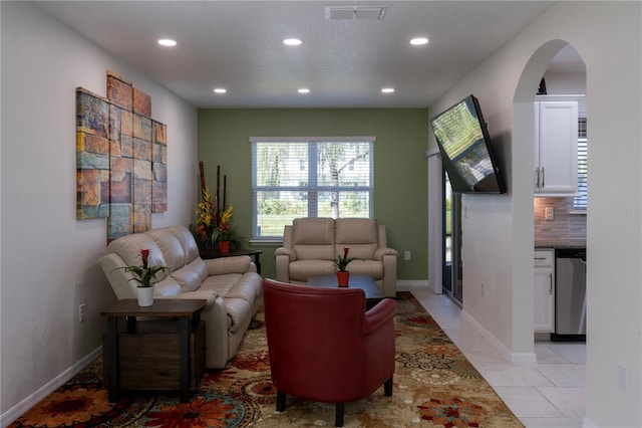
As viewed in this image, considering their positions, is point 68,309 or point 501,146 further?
point 501,146

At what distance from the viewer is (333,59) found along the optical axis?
14.2 ft

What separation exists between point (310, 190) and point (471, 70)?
291 cm

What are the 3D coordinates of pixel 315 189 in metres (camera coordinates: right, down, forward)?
(-0.08, -0.35, 6.98)

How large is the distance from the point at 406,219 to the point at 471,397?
3.96 meters

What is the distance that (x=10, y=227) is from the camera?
2832 millimetres

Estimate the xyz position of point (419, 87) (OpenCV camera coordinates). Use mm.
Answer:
(1101, -1403, 5543)

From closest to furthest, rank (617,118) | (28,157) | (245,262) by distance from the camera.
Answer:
(617,118)
(28,157)
(245,262)

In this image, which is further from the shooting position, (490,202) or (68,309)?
(490,202)

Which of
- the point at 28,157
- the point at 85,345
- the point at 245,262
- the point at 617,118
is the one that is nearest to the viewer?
the point at 617,118

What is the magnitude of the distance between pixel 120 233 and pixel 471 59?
339cm

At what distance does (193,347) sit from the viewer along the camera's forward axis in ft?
10.1

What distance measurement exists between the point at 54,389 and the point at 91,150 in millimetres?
1675

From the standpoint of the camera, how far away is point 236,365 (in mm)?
3740

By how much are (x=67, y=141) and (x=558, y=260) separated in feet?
12.9

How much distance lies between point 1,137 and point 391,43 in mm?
2734

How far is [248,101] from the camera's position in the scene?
633 cm

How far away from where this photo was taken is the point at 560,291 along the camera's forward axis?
4.21 metres

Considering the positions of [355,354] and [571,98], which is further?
[571,98]

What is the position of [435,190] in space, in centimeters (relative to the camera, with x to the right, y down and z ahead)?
(155, -32, 672)

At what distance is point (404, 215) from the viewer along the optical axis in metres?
6.95

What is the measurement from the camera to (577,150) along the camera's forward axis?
4.28 m

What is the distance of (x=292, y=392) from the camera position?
279 centimetres
